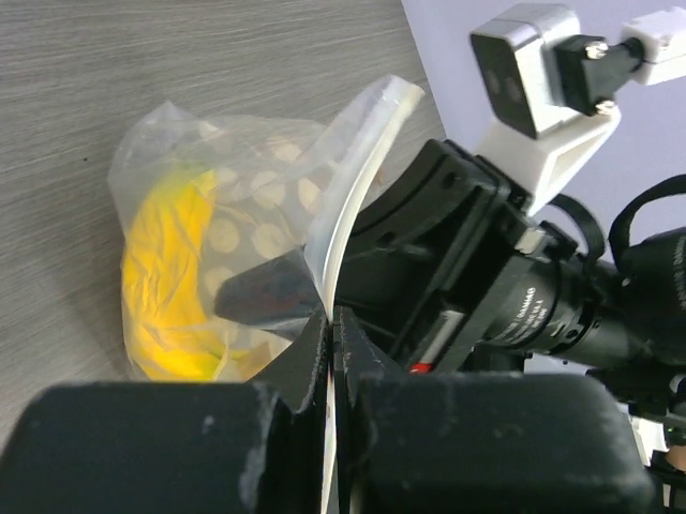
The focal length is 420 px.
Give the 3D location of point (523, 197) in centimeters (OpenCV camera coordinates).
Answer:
(6.7, -2.3, 15.5)

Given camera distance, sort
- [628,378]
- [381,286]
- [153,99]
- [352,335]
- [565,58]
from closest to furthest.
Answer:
[352,335] → [565,58] → [381,286] → [628,378] → [153,99]

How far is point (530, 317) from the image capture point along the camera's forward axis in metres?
0.180

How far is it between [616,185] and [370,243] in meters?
0.618

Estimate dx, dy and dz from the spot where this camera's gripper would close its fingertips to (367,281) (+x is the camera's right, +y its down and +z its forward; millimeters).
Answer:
(13, -9, 33)

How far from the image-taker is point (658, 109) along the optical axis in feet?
1.822

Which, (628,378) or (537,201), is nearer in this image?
(537,201)

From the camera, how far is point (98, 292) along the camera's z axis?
320 millimetres

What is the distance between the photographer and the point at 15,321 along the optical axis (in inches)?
11.16

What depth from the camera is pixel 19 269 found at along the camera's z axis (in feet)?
0.943

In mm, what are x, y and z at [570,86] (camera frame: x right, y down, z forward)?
(77, -59, 142)

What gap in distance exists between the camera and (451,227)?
160mm

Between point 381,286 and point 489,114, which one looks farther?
point 489,114

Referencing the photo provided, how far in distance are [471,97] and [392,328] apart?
0.618m

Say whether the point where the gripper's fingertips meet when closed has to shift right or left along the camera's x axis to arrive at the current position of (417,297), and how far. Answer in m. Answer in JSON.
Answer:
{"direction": "right", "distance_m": 0.033}

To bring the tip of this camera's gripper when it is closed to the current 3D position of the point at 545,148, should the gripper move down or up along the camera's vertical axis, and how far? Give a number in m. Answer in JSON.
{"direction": "up", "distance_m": 0.059}

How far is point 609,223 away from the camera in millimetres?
657

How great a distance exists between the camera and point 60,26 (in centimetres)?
32.0

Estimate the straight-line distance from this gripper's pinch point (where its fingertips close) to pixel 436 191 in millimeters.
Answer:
59

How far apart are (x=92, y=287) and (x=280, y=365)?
28.9 cm

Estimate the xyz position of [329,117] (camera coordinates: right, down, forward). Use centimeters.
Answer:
(-1.8, -17.5, 51.7)

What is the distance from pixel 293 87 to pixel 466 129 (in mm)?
355

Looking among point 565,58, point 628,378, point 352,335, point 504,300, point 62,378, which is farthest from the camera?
point 62,378

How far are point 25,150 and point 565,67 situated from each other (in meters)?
0.340

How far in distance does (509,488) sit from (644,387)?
23.5 cm

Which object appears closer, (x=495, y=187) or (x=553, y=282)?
(x=495, y=187)

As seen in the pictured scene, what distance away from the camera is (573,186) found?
0.666 m
